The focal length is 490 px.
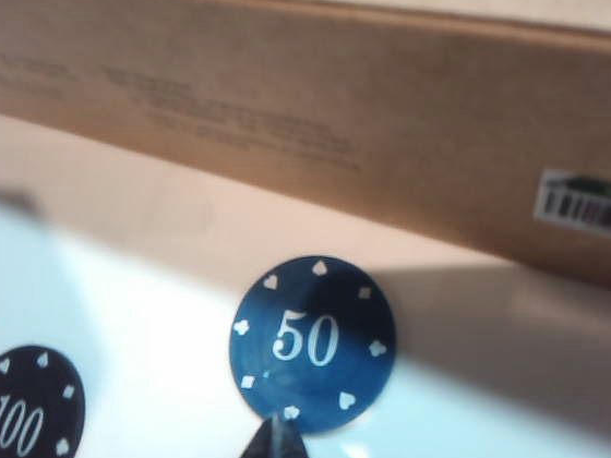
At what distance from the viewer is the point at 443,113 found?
0.219 ft

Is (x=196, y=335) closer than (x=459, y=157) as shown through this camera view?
No

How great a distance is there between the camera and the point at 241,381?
0.375 feet

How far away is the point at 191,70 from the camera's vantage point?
0.09 m

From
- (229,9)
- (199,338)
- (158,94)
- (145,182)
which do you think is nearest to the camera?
(229,9)

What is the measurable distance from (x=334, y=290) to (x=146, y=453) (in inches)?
2.25

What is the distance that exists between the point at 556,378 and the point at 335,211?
6.0 centimetres

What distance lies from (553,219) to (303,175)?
0.05m

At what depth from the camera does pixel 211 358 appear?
4.70 inches

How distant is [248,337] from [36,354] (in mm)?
60

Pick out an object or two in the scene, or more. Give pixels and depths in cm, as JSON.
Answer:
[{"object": "blue chip", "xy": [312, 344], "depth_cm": 11.2}, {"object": "rectangular box", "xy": [331, 98], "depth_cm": 7.5}]

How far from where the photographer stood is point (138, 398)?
0.12 meters

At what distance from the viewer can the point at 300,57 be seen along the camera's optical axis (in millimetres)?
68

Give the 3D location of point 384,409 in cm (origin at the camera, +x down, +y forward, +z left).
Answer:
(3.8, 10.4, -1.7)

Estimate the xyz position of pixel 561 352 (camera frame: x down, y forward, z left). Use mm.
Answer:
(25, 97, -51)

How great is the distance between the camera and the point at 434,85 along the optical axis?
0.203 feet

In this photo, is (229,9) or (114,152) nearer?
(229,9)

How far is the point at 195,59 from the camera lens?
0.265 ft
